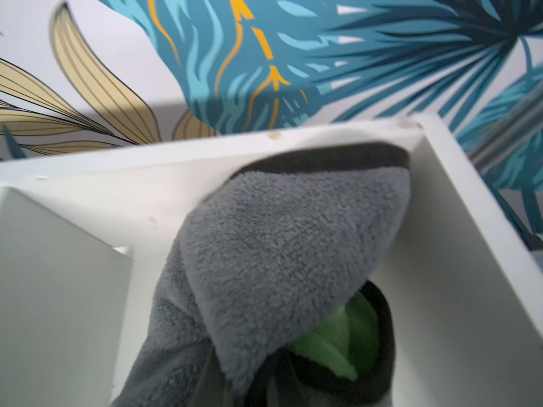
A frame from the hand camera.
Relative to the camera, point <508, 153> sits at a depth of 454 mm.
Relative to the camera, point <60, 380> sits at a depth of 103 mm.
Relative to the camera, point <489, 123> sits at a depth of 436 mm.
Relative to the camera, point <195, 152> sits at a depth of 95 mm.
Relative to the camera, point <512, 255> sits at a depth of 87 mm.
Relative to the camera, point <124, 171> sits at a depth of 92 mm.
